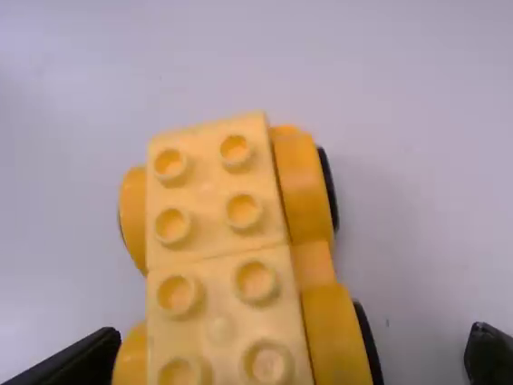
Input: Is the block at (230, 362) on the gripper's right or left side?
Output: left
